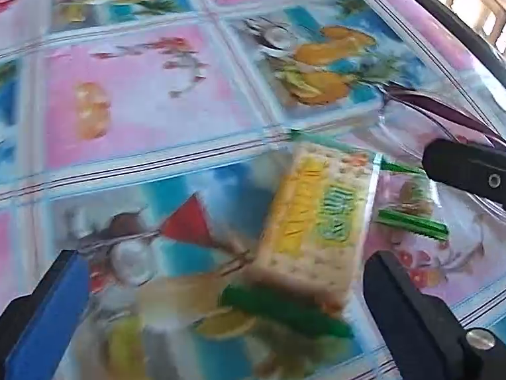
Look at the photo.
Edge to edge, how wide is the cracker packet? [m] Digits only.
0.049
How far is the cracker packet from me, looking through this camera? [m] Digits only.
0.189
